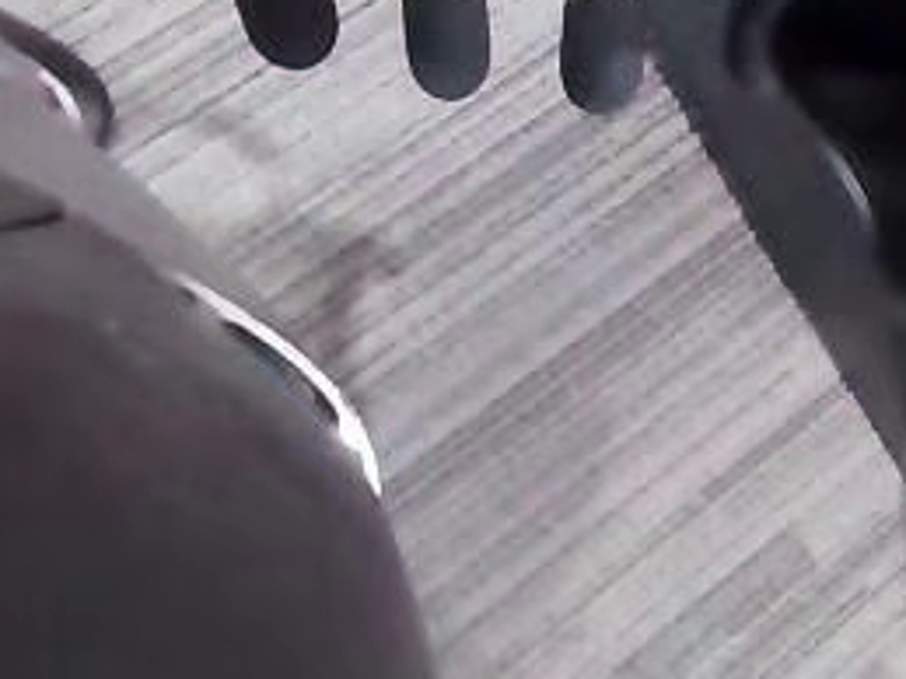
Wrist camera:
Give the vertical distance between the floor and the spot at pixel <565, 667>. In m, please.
0.000
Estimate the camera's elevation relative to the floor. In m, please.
0.564
